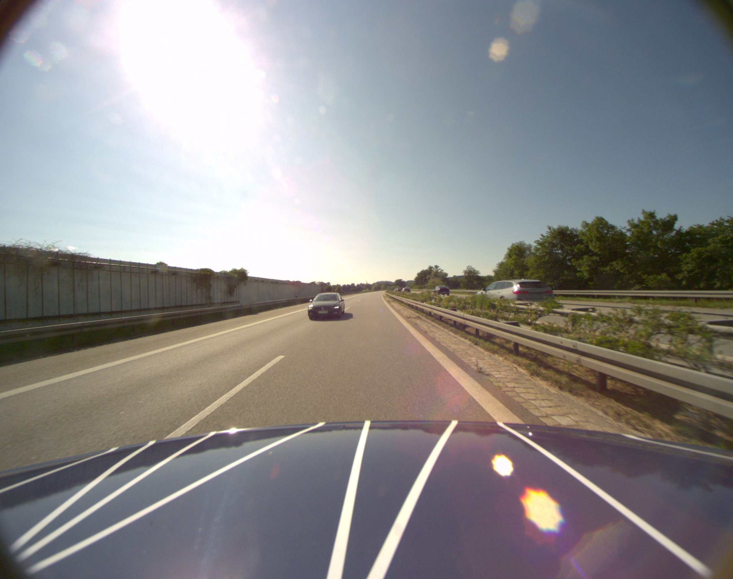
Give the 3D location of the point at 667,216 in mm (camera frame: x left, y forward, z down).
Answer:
(-38821, 33389, -9803)

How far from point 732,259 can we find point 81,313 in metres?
54.7

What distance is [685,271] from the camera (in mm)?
31538

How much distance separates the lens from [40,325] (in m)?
8.45

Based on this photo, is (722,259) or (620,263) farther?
(620,263)

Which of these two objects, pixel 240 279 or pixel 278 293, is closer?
pixel 240 279

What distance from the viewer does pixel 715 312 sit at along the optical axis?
1098cm

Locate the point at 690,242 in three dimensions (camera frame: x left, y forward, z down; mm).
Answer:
(-40428, 32274, -6204)

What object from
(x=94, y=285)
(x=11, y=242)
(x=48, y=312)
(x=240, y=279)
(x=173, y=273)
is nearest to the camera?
(x=11, y=242)

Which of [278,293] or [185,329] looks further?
[278,293]

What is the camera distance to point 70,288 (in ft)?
30.7

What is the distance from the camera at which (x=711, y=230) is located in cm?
3161

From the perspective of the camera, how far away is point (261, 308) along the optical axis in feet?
74.3

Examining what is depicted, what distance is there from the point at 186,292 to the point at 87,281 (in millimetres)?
5278

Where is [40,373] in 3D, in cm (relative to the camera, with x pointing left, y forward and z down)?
(728, 573, 180)

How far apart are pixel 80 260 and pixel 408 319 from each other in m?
13.9

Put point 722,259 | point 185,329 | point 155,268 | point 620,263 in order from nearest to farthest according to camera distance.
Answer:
point 185,329, point 155,268, point 722,259, point 620,263

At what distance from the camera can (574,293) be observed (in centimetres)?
787

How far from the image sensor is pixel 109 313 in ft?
35.1

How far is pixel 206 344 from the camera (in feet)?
28.1

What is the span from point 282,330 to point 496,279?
6728 centimetres

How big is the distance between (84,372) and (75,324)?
586 cm

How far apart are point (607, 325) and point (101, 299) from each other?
16205mm
